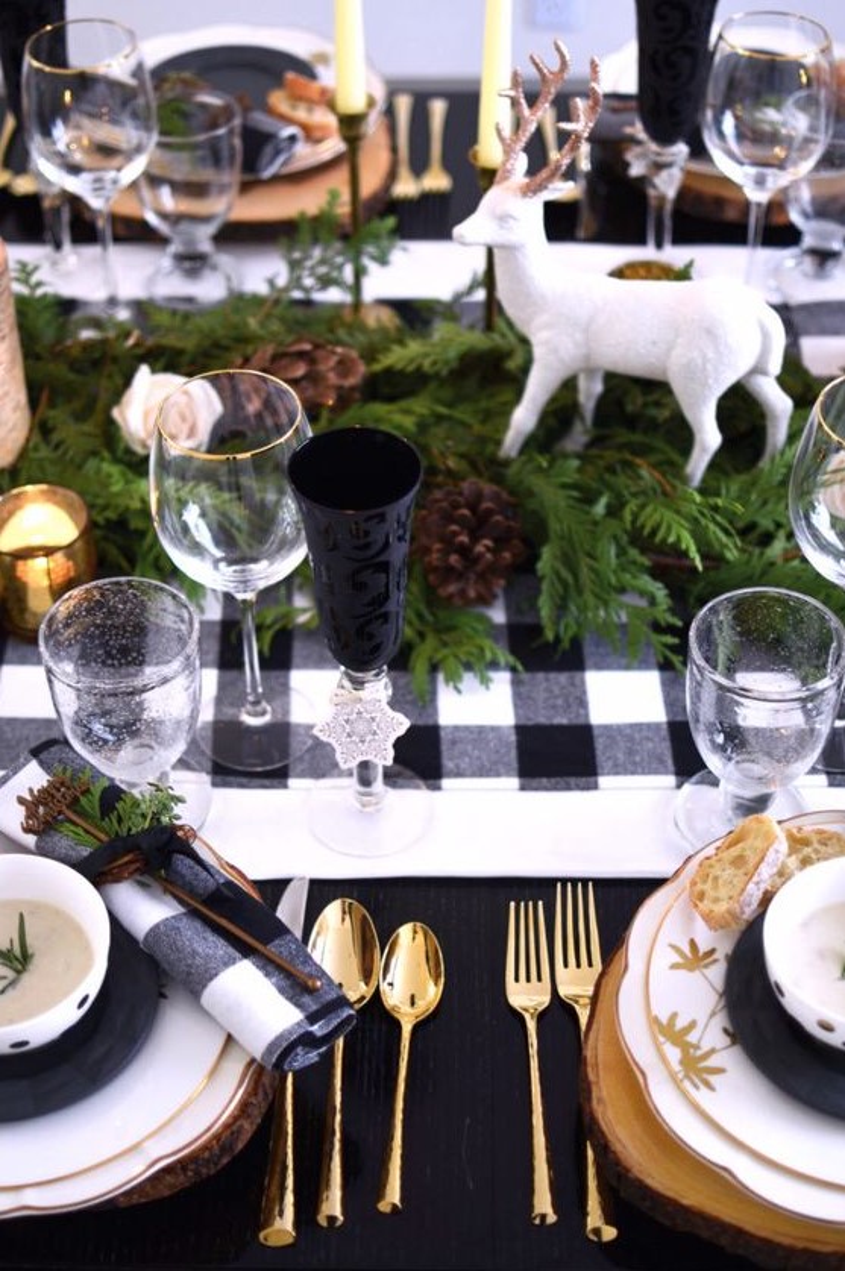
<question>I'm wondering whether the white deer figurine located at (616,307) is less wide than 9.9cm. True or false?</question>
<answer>False</answer>
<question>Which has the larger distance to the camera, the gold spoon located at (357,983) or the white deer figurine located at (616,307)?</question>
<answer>Farther: the white deer figurine</answer>
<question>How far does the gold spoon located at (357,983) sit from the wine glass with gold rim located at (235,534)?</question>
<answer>Best guess: 24.4cm.</answer>
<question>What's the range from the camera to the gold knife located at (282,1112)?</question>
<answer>108.3cm.</answer>
